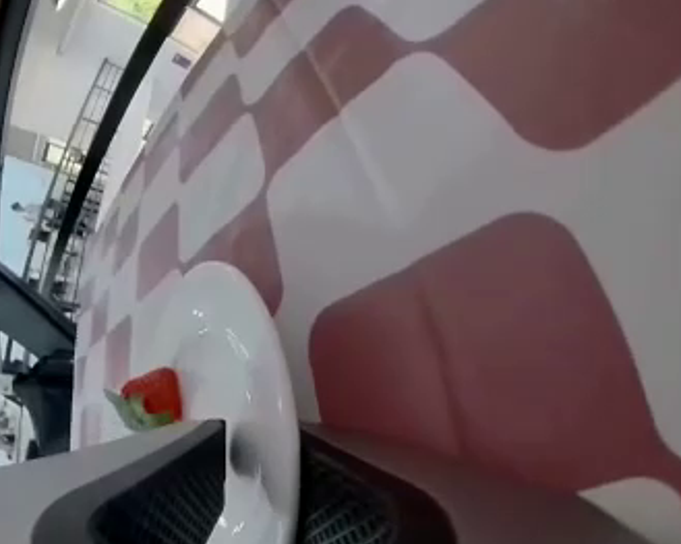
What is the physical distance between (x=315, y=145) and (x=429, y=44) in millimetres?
59

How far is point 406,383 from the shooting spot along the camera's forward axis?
0.086 m

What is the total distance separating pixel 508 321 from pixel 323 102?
0.365ft

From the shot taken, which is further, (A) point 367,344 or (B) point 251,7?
(B) point 251,7

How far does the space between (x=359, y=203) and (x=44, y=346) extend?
752mm

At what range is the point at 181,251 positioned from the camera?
0.187 m

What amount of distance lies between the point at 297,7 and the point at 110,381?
1.114ft

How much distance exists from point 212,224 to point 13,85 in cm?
43.2

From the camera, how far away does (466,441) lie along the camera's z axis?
74 mm

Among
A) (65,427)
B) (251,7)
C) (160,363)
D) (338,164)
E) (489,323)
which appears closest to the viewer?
(489,323)

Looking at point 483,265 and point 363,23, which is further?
point 363,23

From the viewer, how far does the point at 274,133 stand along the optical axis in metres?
0.148

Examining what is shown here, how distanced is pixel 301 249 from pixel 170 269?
12.4 centimetres

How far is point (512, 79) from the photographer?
3.25 inches

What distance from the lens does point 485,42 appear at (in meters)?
0.089

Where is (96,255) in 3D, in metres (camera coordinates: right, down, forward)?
(-0.372, -0.025, 0.388)

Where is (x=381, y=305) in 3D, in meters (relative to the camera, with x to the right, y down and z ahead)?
(0.012, 0.010, 0.096)

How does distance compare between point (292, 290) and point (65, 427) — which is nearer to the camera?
point (292, 290)

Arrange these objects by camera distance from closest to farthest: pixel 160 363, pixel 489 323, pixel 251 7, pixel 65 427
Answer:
pixel 489 323, pixel 160 363, pixel 251 7, pixel 65 427

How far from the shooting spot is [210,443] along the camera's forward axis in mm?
88

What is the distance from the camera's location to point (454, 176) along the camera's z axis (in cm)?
9.0

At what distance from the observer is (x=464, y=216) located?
0.087 m

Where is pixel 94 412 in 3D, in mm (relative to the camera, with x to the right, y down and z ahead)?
(-251, 157, 250)
